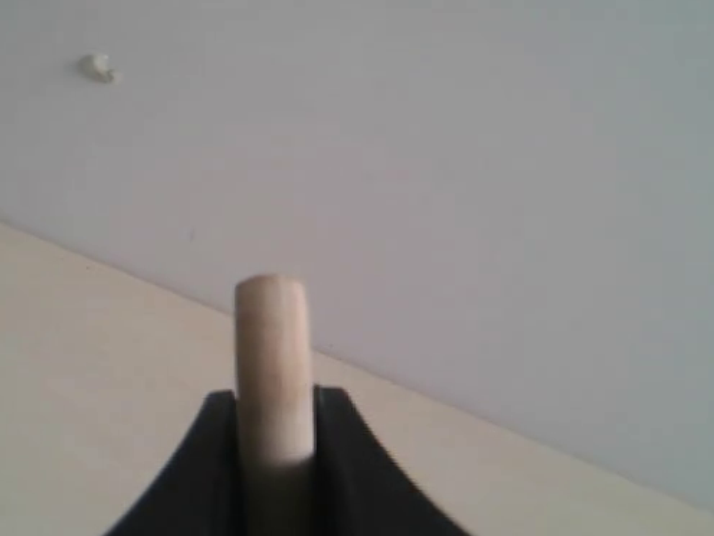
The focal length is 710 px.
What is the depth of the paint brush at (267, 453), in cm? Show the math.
True span ≈ 1.0 cm
Opposite edges: (239, 454), (314, 452)
Span in pixels = √((314 - 239)² + (454 - 452)²) = 75 px
Depth = focal length · true span / span in pixels = 710 · 1.0 / 75 = 9.5 cm
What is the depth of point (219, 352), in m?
0.431
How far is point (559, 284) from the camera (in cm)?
42.0
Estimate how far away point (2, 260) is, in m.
0.438
